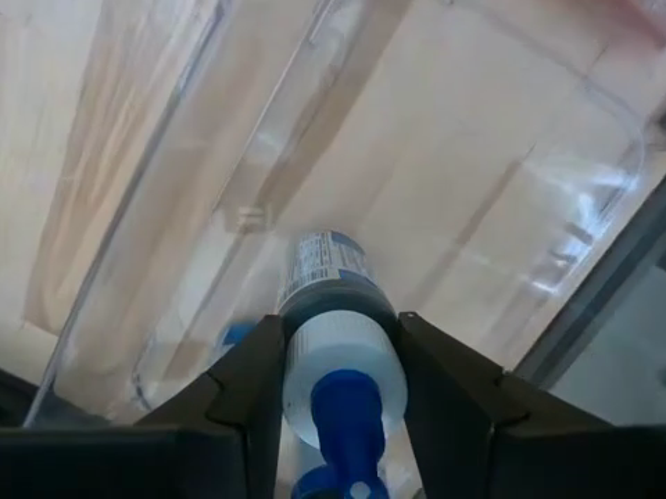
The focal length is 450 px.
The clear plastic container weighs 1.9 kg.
Please determine how far apart the blue cap at <348, 415> and pixel <526, 20> are. 16.8 centimetres
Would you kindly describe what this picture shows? A dark gripper holds a bottle with a white and blue top above a clear plastic container on a light wooden surface.
Pixel <58, 348> vs pixel <526, 20>, which is nearer the lens? pixel <526, 20>
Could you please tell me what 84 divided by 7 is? 84 divided by 7 is 12.
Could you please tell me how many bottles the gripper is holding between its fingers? The gripper is holding one bottle.
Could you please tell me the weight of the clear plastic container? 1.9 kg
How far does the blue cap at <348, 415> lie from the point of view of this shot? 7.9 centimetres
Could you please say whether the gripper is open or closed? The gripper is closed around an object.
